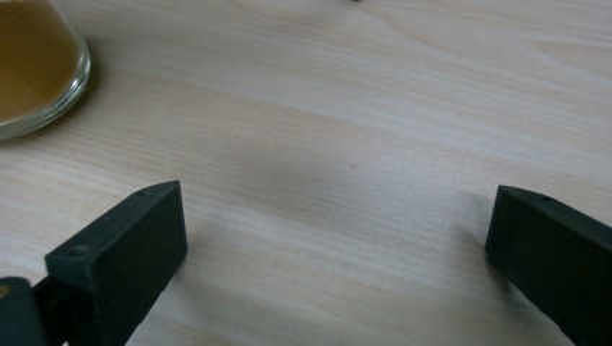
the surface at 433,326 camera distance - 109 mm.
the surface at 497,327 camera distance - 109 mm.
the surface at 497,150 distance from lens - 143 mm.
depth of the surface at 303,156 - 141 mm.
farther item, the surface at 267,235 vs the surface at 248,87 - The surface at 248,87.
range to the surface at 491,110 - 154 mm.
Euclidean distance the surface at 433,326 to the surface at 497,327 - 22 mm.
